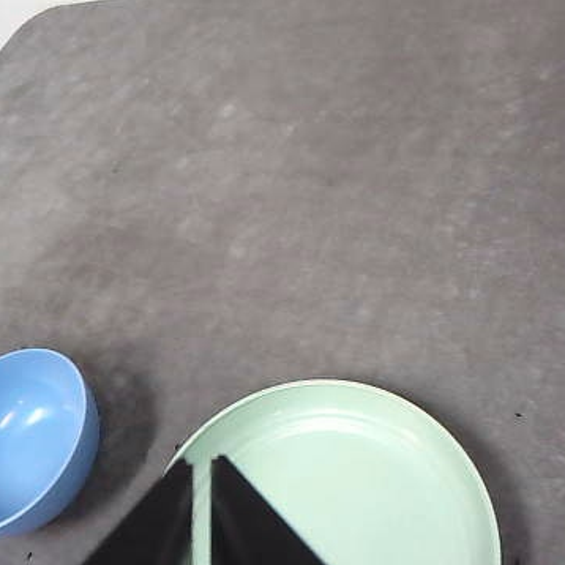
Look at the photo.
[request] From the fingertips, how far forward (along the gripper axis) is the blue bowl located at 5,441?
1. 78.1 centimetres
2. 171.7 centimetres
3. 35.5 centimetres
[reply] 3
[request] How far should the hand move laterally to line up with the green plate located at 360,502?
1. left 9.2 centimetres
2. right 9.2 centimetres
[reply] 2
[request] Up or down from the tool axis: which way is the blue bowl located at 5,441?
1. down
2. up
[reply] 1
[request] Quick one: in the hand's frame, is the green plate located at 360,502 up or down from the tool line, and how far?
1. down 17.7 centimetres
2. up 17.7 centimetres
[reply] 1
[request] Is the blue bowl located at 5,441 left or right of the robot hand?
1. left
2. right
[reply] 1
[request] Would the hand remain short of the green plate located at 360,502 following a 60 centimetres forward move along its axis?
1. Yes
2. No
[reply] 2
